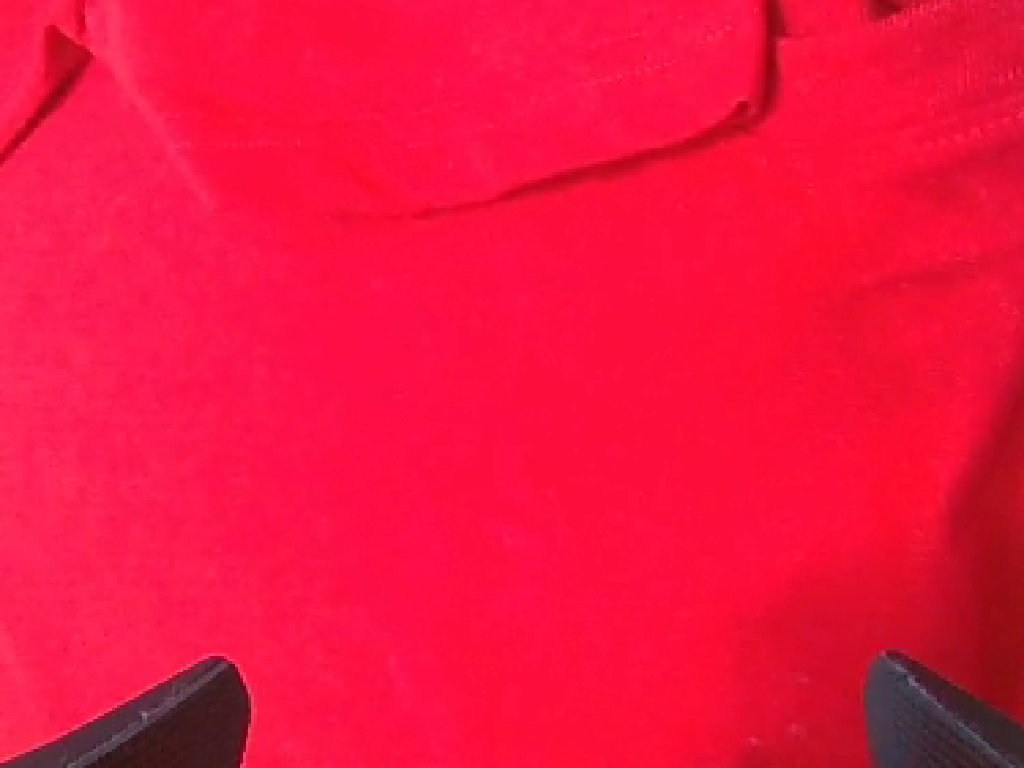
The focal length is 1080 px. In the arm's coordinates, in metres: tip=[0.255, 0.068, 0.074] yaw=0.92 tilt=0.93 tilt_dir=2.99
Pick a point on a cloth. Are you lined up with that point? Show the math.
Cloth: at (490, 307)
Spot straight below the gripper: (738, 616)
Offset right in the picture ≈ -0.054 m
Offset up in the picture ≈ 0.061 m
Picture right, in the arm's axes = (cos(yaw), sin(yaw)) = (cos(0.92), sin(0.92)) = (0.606, 0.796)
Picture up, in the arm's axes = (-sin(yaw), cos(yaw)) = (-0.796, 0.606)
Move = offset right · picture right + offset up · picture up = -0.054 · (0.606, 0.796) + 0.061 · (-0.796, 0.606) = (-0.081, -0.006) m
New position = tip + move = (0.255, 0.068) + (-0.081, -0.006) = (0.174, 0.062) m
Distance to move = √((-0.081)² + (-0.006)²) = 0.081 m
Lined up (within 0.02 m)? 0.081 ≥ 0.02, so no
